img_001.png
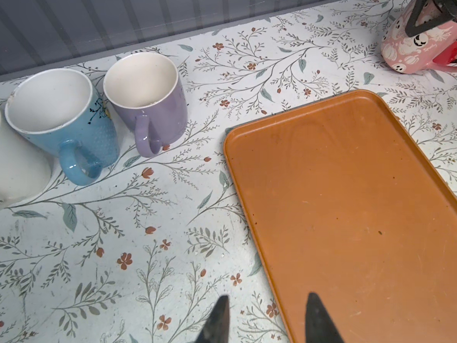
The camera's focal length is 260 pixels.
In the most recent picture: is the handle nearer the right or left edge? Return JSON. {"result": "left"}
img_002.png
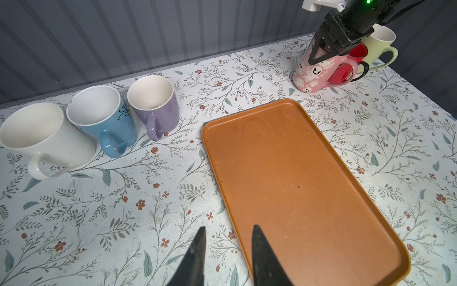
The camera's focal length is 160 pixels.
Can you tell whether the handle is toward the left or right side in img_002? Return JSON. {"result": "left"}
